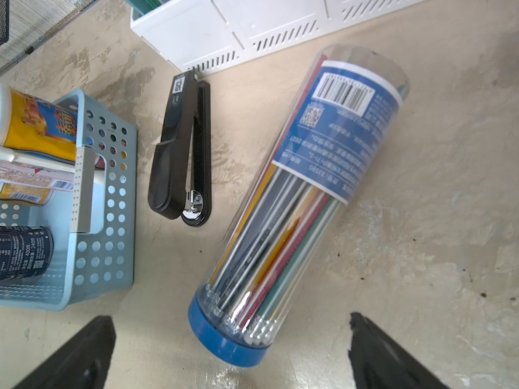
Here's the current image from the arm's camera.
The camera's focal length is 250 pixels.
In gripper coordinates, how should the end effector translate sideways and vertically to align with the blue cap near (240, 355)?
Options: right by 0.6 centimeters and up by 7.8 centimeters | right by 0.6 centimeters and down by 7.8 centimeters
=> right by 0.6 centimeters and down by 7.8 centimeters
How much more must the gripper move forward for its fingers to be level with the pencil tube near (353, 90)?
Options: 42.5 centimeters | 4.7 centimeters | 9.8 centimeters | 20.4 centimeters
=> 9.8 centimeters
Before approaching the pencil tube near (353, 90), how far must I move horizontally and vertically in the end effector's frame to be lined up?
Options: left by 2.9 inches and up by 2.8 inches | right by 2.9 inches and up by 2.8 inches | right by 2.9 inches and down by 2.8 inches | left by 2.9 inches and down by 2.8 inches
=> right by 2.9 inches and up by 2.8 inches
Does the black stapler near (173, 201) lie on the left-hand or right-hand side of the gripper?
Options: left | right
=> left
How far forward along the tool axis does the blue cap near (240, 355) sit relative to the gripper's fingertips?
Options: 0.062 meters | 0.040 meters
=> 0.040 meters
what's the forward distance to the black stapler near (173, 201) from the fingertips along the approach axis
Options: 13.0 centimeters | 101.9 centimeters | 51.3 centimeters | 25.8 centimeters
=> 13.0 centimeters
